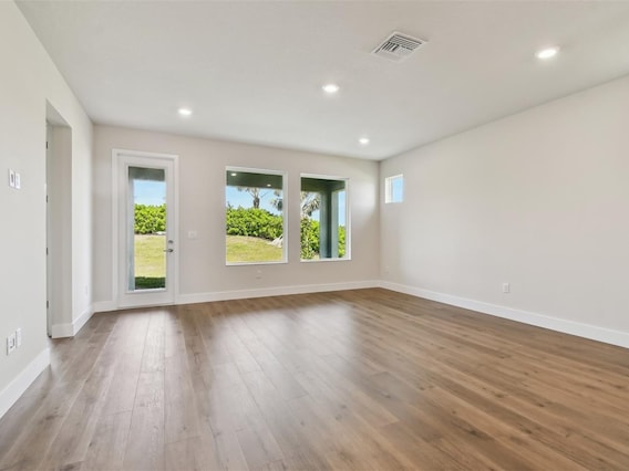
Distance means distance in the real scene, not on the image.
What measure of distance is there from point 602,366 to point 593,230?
1.51m

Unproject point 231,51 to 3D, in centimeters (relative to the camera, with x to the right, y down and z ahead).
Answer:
(-71, -161, 273)

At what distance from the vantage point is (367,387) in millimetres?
2333

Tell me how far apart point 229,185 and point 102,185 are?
1903mm

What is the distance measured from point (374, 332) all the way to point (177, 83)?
3510mm

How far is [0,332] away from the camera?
201 centimetres

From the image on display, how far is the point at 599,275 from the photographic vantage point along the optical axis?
3.36 meters

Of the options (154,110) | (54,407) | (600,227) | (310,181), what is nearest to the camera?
(54,407)

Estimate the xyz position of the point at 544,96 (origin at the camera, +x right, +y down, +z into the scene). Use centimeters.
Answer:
(268, -162, 360)

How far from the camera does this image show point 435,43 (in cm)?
259

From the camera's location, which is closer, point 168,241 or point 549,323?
point 549,323

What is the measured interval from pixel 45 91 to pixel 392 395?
12.5 ft

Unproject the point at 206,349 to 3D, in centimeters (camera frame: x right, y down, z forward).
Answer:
(-107, 114, 312)

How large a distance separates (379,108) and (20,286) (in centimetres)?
394

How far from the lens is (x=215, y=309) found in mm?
4816

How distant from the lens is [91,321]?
4137 millimetres

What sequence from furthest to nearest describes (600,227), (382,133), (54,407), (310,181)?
1. (310,181)
2. (382,133)
3. (600,227)
4. (54,407)

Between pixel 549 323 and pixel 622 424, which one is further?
pixel 549 323

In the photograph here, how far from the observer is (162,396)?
2.22m

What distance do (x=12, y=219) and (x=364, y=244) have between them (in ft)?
18.2

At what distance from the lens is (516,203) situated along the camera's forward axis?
4.16 m

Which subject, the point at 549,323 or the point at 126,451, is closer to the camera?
the point at 126,451

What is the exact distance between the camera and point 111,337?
3.49 m
